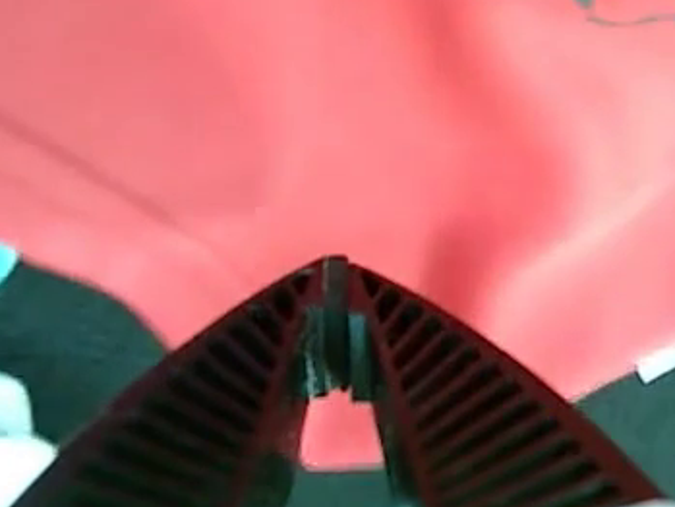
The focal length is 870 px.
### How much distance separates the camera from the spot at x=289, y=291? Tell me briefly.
12.8 cm or so.

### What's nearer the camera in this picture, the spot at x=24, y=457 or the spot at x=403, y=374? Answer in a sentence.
The spot at x=403, y=374 is closest.

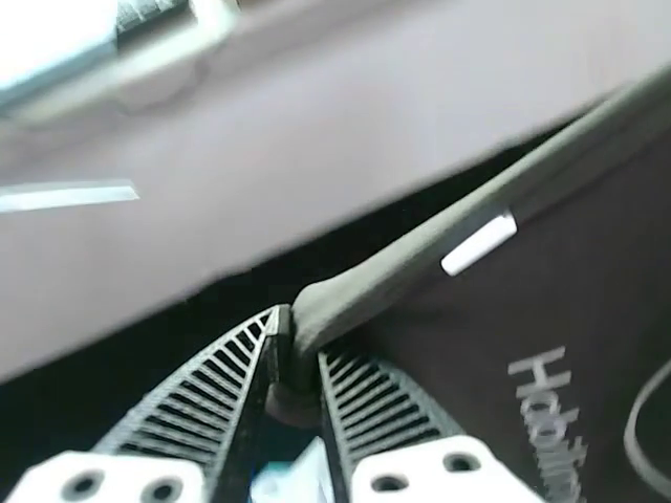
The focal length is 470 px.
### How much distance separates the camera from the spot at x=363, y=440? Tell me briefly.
8.7 cm or so.

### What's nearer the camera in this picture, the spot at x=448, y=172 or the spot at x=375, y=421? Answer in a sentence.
The spot at x=375, y=421 is closest.

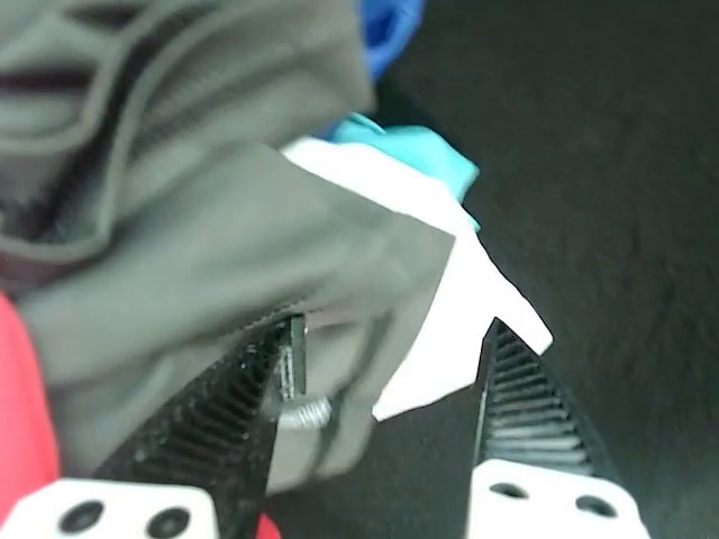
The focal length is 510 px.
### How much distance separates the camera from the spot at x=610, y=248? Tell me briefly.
22.1 cm or so.

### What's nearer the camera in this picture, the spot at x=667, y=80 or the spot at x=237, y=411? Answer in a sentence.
The spot at x=237, y=411 is closest.

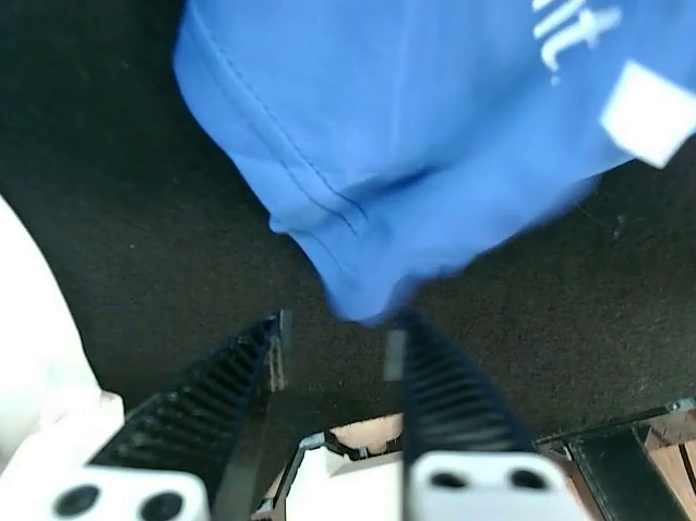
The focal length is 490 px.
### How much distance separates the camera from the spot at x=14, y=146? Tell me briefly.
13.6 cm or so.

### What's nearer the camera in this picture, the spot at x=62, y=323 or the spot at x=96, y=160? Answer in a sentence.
The spot at x=96, y=160 is closest.

